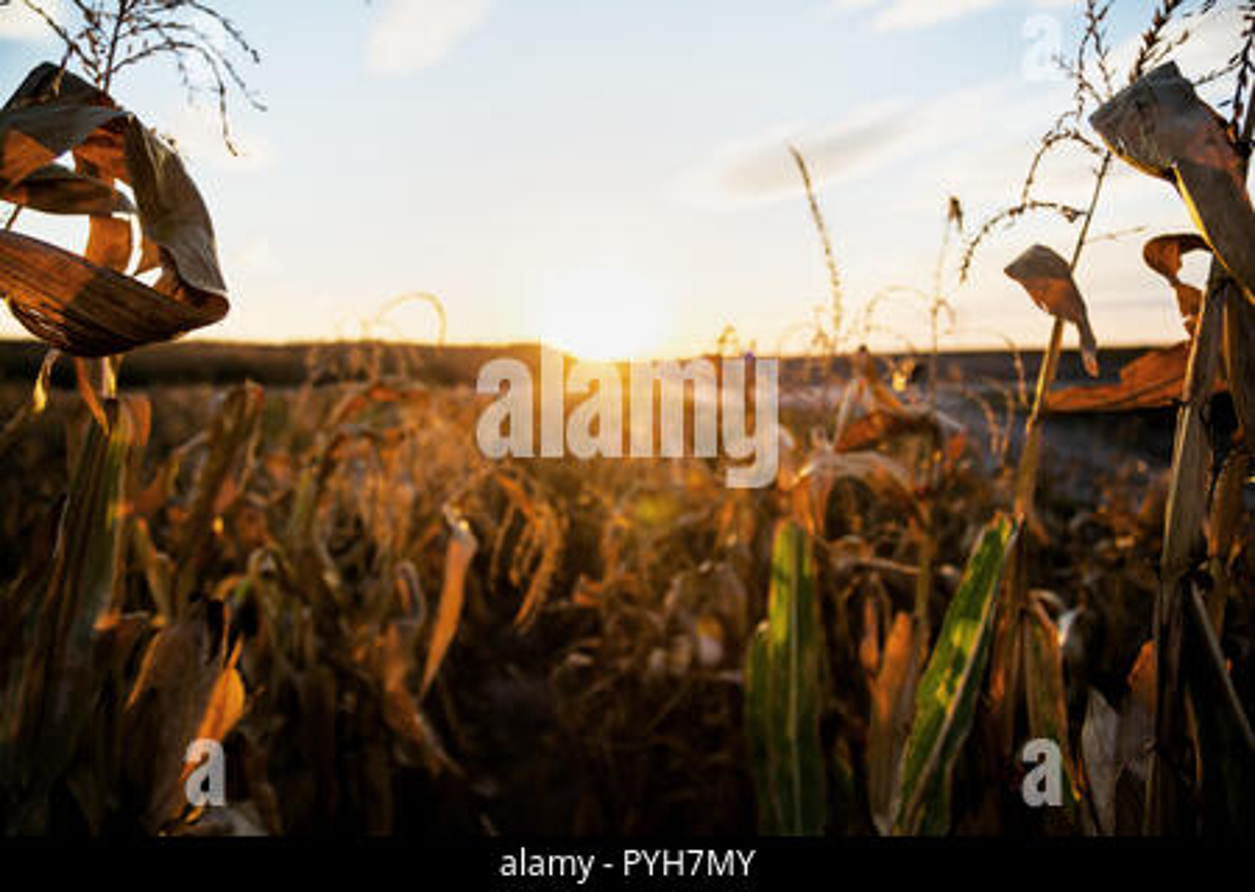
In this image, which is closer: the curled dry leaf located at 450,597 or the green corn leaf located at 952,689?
The green corn leaf is closest.
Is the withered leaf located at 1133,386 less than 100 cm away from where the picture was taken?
Yes.
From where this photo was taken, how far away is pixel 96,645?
It's 85.1 cm away.
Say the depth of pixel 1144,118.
Around 65.5 cm.
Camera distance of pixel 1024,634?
I'd say 95.2 cm.
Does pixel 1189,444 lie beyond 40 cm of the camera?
Yes.
